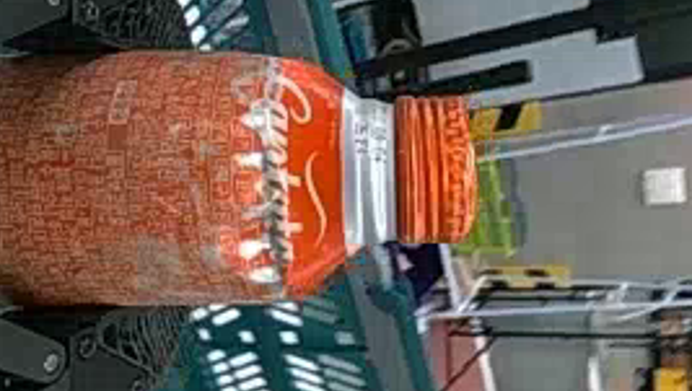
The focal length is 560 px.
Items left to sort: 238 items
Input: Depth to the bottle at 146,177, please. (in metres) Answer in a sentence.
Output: The range from the camera to the bottle at 146,177 is 0.13 metres.
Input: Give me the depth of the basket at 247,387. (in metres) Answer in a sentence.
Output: Along the camera's viewing axis, the basket at 247,387 is 0.52 metres out.
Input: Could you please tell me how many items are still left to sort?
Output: There are 238 items left to sort.
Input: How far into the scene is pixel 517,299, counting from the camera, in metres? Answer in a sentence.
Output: The camera sees pixel 517,299 at a depth of 2.19 metres.
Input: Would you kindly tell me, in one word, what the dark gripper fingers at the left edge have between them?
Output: Bottle
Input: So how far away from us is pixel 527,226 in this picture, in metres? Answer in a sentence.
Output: Pixel 527,226 lies at roughly 2.12 metres from the camera.
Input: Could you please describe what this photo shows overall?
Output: A red and orange bottle with white script lettering lies sideways across the view, held between dark gripper fingers at the left edge. Behind it are teal slatted plastic baskets or crates. Further back there is a grey surface with a small white square, some thin white rails and a few yellow and black items.
